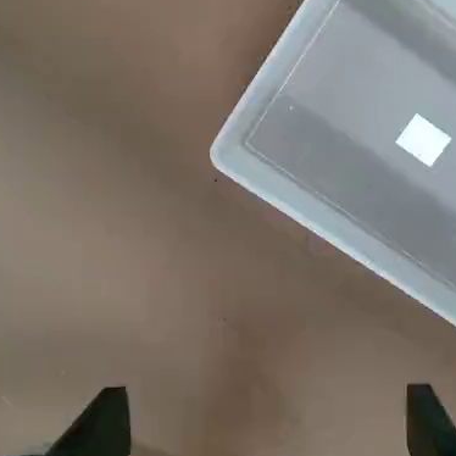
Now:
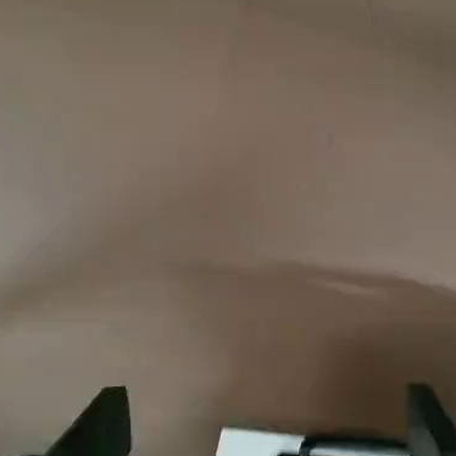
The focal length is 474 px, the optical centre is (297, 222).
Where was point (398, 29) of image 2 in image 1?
[322, 265]
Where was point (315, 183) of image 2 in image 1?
[221, 362]
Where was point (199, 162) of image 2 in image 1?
[125, 318]
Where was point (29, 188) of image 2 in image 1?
out of view
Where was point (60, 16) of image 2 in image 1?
[38, 169]
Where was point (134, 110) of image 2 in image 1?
[80, 261]
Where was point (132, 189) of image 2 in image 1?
[58, 323]
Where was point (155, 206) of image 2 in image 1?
[74, 342]
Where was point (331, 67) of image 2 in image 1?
[259, 277]
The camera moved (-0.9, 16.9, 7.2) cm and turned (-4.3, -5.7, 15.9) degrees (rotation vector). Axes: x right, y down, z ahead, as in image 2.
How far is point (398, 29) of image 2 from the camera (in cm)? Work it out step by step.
In image 1: (322, 265)
Lens distortion: small
Corrected for the turn = (322, 265) rotated by (4.3, 5.7, -15.9) degrees = (375, 215)
Disparity in y = 215 − 29 = 186 px
Pixels from centre = 215 − 222 = -7 px
Depth = (focal length × move down − pixels from centre × move ahead) ÷ disparity = (474 × 16.9 − (-7) × 7.2) ÷ 186 = (8010.6 − (-50.4)) ÷ 186 = 8061 ÷ 186 = 43.3 cm
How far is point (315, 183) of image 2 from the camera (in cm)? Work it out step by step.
In image 1: (221, 362)
Lens distortion: small
Corrected for the turn = (221, 362) rotated by (4.3, 5.7, -15.9) degrees = (304, 332)
Disparity in y = 332 − 183 = 149 px
Pixels from centre = 332 − 222 = 110 px
Depth = (focal length × move down − pixels from centre × move ahead) ÷ disparity = (474 × 16.9 − 110 × 7.2) ÷ 149 = (8010.6 − 792) ÷ 149 = 7218.6 ÷ 149 = 48.4 cm
